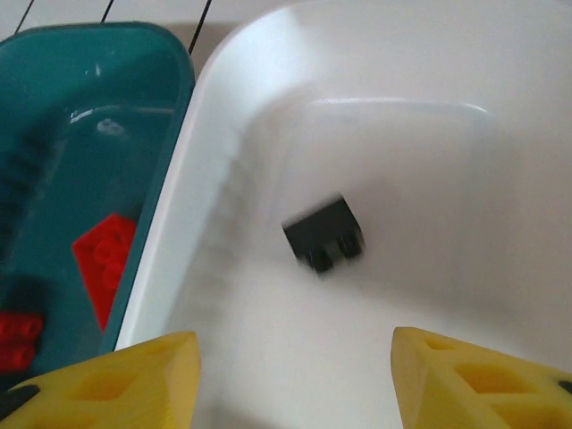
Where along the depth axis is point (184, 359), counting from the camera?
around 8.2 cm
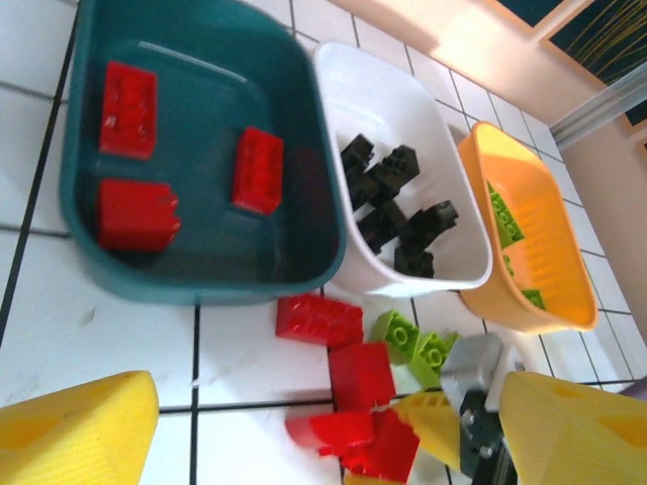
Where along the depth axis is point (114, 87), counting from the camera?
around 26.8 cm
